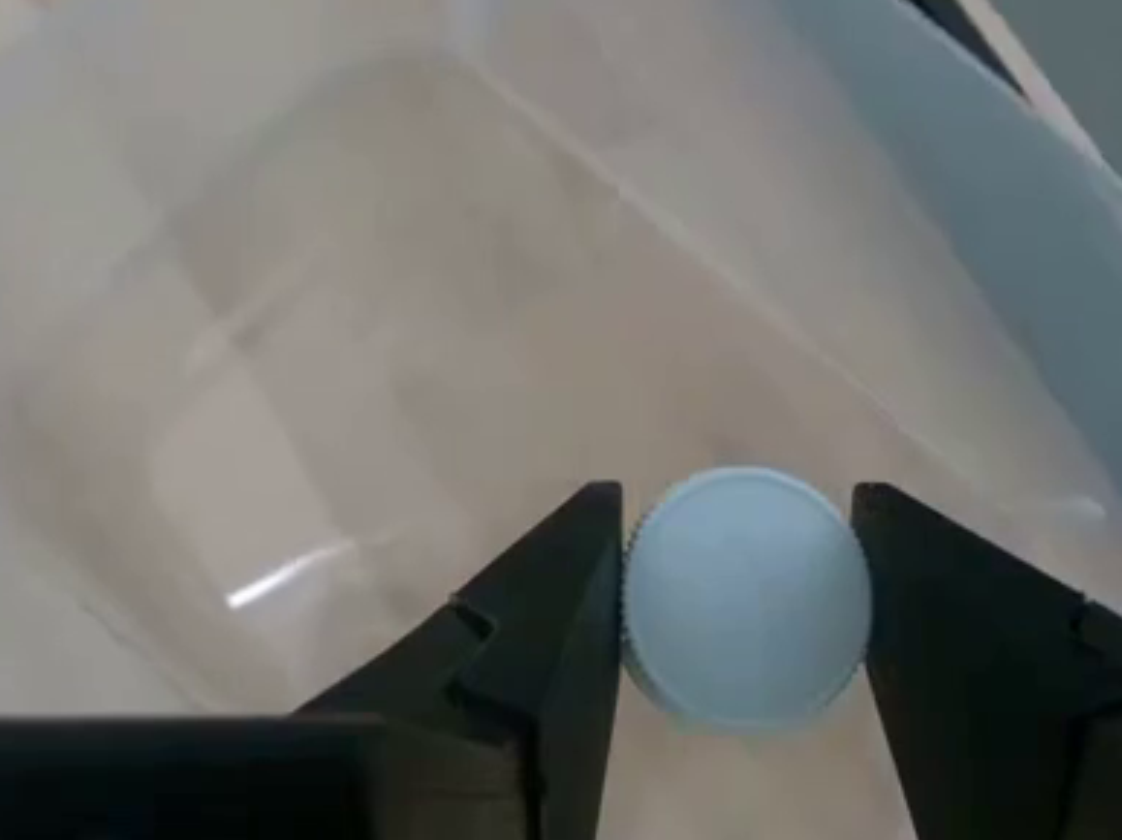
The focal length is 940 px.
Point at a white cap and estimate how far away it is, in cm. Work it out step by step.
Pixel: (745, 597)
Edges: (747, 469), (747, 731)
Size in pixels = 731 - 469 = 262 px
True size ≈ 2.5 cm
Distance = focal length · true size / size in pixels = 940 · 2.5 / 262 = 9.0 cm
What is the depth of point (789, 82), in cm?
20.0
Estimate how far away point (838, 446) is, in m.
0.184
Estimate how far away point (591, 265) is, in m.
0.186
